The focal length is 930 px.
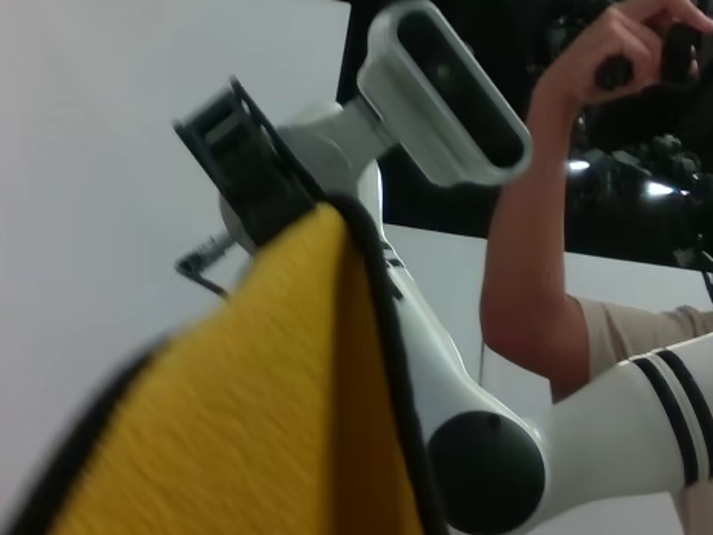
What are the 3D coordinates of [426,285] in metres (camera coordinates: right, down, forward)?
(0.120, 0.031, 1.623)

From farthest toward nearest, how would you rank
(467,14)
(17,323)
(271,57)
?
(467,14) > (271,57) > (17,323)

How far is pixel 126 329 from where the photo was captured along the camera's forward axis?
0.841 metres

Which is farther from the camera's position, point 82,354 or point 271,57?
point 271,57

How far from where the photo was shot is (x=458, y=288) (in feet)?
5.332

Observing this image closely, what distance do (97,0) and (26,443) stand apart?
47.3 centimetres

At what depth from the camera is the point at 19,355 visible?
2.663 ft

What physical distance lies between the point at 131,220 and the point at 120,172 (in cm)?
5.3

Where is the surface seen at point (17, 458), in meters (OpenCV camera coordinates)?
(-0.284, 0.161, 0.776)

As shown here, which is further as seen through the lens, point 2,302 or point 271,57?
point 271,57

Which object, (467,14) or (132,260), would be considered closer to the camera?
(132,260)

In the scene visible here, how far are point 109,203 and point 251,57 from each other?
0.226 meters

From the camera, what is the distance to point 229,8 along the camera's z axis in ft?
3.297

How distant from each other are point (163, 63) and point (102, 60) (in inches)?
2.44

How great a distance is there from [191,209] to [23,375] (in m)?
0.221

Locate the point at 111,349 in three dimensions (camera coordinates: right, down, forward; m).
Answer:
(-0.220, 0.074, 0.830)

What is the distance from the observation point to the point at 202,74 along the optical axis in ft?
3.169

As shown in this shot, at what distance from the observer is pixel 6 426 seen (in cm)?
78.5

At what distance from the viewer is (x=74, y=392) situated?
808 mm

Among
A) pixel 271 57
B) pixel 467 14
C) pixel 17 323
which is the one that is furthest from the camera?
pixel 467 14

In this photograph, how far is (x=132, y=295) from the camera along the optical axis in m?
0.855

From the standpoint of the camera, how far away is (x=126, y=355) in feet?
2.728

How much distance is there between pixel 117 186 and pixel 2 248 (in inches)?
4.80
